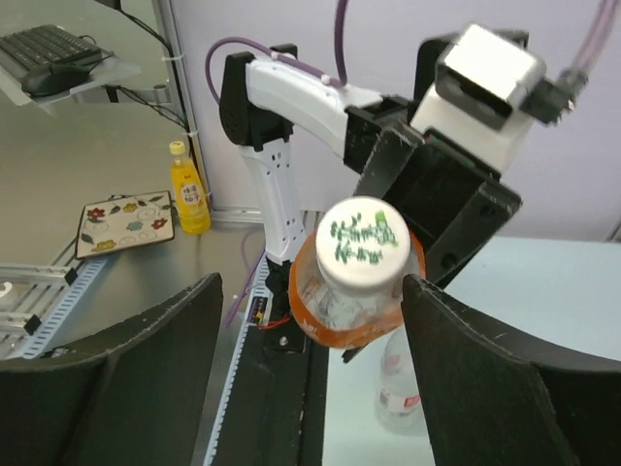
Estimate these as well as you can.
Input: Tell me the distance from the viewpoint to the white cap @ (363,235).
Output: 0.131m.
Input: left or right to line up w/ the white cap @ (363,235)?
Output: Right.
